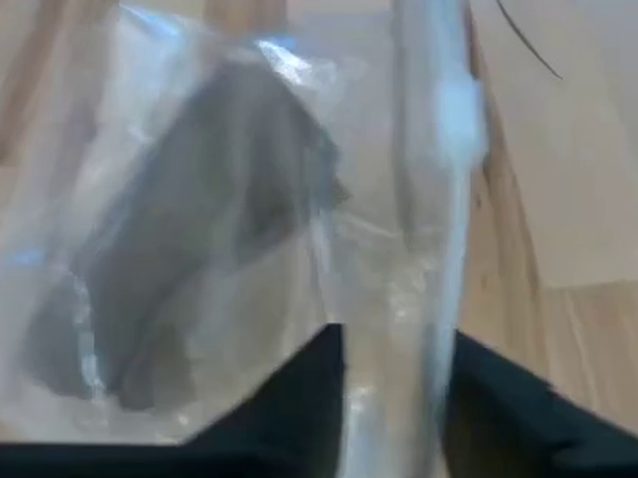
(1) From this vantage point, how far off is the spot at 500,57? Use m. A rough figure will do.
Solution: About 0.22 m
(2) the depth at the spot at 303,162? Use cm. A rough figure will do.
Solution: About 21 cm
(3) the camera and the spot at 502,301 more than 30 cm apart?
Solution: No
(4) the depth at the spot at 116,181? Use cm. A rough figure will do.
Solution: About 22 cm
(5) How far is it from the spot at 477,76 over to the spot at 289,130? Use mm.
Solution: About 84 mm
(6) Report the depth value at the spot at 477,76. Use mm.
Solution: About 219 mm
